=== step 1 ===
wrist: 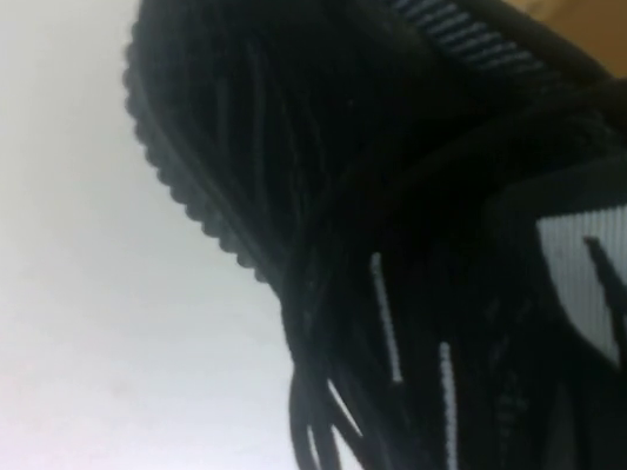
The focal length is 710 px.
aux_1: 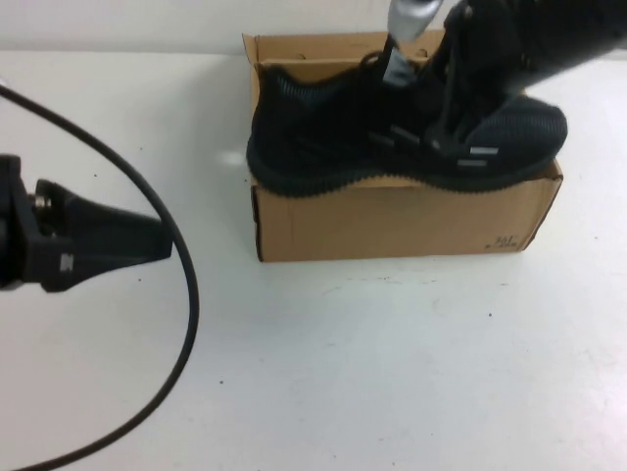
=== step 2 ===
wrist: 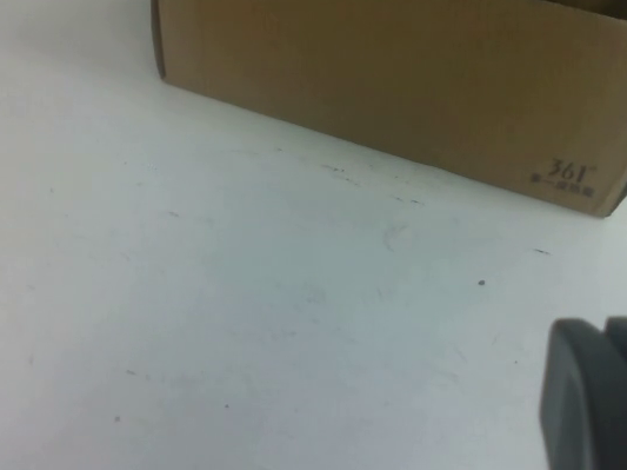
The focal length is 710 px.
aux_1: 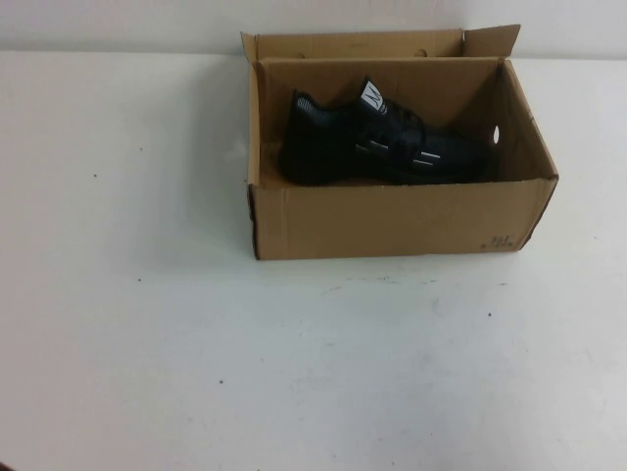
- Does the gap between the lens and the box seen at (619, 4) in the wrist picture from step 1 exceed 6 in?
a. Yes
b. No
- a
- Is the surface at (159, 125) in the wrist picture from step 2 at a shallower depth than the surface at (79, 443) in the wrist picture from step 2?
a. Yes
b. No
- b
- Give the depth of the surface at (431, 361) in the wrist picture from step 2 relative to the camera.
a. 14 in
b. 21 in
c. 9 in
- a
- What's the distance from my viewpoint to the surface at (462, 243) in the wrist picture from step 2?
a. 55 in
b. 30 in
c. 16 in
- c
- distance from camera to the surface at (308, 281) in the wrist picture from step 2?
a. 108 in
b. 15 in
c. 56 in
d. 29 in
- b
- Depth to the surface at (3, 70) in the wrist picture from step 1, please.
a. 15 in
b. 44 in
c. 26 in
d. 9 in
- a
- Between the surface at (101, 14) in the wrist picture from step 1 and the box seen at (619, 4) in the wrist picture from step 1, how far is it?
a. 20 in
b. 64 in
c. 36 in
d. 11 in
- d
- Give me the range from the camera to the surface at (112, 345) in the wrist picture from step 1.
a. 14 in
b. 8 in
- a
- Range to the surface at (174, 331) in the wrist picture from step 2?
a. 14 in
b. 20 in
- a
